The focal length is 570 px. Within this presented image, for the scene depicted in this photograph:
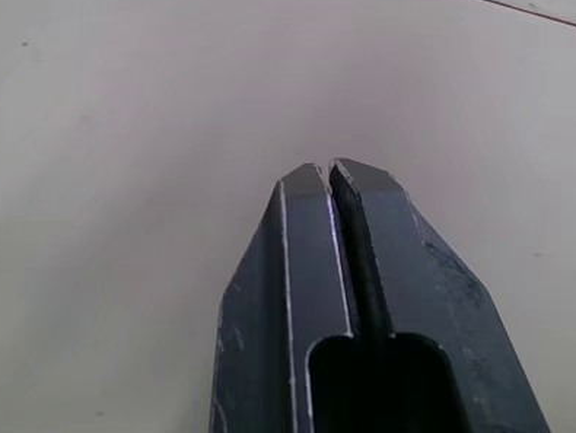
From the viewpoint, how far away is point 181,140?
0.421 ft

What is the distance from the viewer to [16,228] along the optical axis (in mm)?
118

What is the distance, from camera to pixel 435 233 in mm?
74

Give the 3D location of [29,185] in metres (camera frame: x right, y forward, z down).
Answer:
(-0.057, 0.123, -0.007)

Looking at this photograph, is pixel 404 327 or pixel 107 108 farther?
pixel 107 108

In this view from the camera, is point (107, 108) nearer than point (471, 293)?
No

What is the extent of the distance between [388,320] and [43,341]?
0.237ft

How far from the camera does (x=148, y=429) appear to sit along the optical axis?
0.10m

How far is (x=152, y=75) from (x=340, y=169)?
0.07 metres

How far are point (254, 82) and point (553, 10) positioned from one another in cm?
8.4

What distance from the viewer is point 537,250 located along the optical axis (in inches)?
4.33

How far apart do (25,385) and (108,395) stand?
0.02 metres

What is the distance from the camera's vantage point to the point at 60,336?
10.7cm

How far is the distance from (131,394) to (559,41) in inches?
5.15

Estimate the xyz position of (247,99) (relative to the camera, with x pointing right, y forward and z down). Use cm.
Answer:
(-1.0, 13.4, -2.8)

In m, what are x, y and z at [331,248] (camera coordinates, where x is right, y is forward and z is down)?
(0.005, 0.071, 0.004)

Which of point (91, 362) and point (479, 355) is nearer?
point (479, 355)

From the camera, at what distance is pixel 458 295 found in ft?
0.22

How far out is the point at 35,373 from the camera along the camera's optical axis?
0.10 meters

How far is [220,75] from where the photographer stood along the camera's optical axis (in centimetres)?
13.9

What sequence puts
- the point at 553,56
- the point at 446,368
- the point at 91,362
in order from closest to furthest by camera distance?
1. the point at 446,368
2. the point at 91,362
3. the point at 553,56

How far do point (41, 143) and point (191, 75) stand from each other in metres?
0.04

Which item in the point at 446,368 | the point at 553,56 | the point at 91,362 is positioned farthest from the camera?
the point at 553,56
